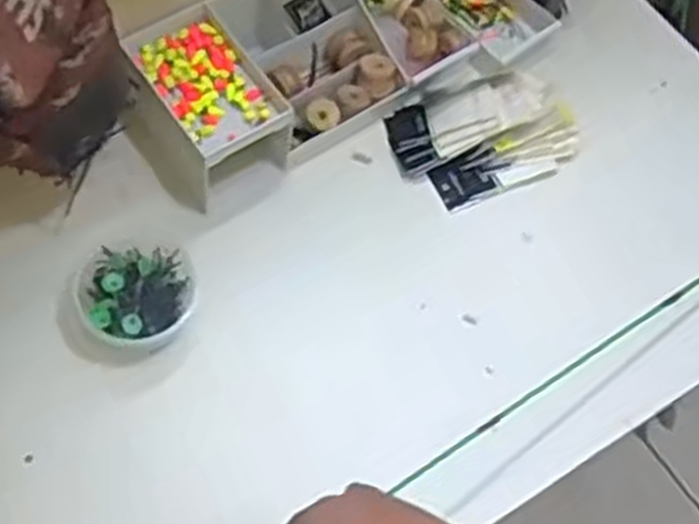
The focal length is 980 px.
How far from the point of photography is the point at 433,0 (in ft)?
3.203

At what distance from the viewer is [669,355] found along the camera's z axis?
0.846 meters

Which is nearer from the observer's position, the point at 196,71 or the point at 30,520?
the point at 30,520

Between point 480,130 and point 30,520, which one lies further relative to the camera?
point 480,130

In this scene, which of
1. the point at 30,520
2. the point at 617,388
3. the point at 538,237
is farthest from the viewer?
the point at 538,237

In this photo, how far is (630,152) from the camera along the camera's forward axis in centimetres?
96.7

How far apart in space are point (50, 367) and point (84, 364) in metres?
0.028

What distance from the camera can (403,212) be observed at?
90.5cm

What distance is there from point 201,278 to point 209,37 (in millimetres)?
216

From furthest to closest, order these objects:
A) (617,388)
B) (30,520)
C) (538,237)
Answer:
(538,237)
(617,388)
(30,520)

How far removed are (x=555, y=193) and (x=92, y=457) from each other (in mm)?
487

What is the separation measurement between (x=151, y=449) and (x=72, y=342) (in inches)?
4.37

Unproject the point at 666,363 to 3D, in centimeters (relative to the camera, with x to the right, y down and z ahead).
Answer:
(26.3, 8.4, 84.6)

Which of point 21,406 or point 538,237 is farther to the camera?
point 538,237

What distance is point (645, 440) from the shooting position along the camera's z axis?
1.531 metres

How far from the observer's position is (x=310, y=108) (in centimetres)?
90.1

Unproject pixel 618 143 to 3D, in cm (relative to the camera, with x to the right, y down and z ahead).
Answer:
(25.8, -11.5, 96.4)

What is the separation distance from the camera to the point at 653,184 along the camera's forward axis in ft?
3.167

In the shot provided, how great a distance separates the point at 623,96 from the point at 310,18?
31.9 centimetres

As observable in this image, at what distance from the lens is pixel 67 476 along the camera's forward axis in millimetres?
775

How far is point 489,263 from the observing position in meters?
0.911

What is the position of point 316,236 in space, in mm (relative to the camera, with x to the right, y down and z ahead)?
(-30, -23, 892)

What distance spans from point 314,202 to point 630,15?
1.248ft
